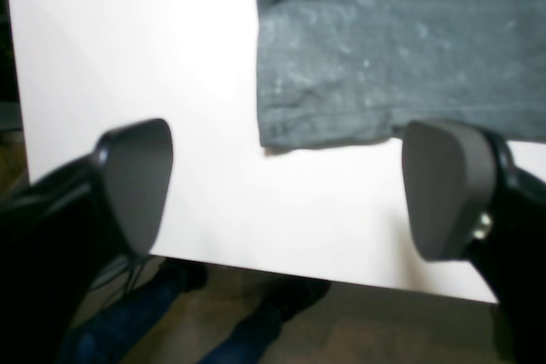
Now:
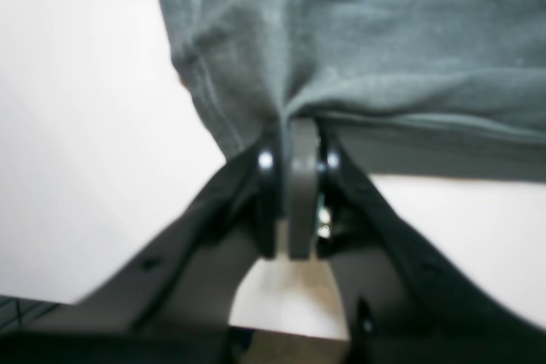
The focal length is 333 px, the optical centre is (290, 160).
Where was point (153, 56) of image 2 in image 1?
[207, 49]
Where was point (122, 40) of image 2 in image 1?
[183, 37]
